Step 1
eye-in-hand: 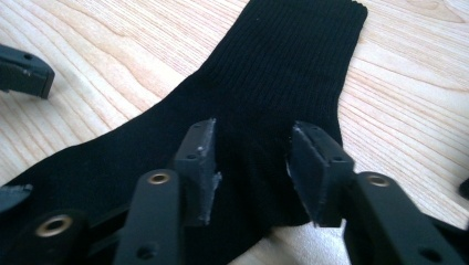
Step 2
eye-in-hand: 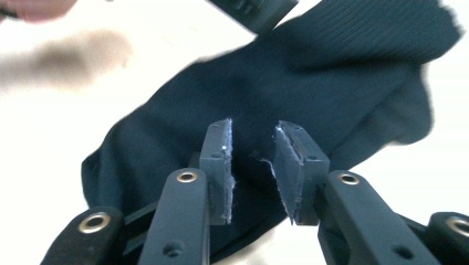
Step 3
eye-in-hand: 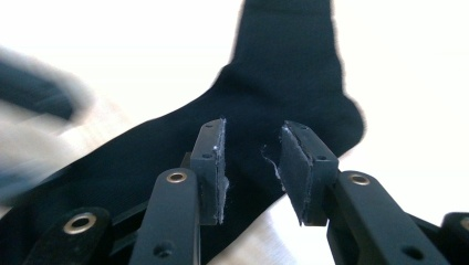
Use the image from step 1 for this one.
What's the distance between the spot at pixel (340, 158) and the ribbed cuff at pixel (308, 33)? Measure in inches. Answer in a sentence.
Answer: Taking depth into account, the spot at pixel (340, 158) and the ribbed cuff at pixel (308, 33) are 4.3 inches apart.
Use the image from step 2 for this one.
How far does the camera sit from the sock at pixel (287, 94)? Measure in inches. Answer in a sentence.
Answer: The estimated depth of the sock at pixel (287, 94) from the camera is 5.1 inches.
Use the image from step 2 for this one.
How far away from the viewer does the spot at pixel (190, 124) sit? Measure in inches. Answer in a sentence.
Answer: The distance from the camera to the spot at pixel (190, 124) is 4.7 inches.
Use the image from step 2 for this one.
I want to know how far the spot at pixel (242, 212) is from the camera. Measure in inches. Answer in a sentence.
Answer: The spot at pixel (242, 212) sits 3.9 inches from the camera.
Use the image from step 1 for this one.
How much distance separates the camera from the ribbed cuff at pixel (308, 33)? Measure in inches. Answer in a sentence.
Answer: The ribbed cuff at pixel (308, 33) appears at a camera distance of 5.9 inches.
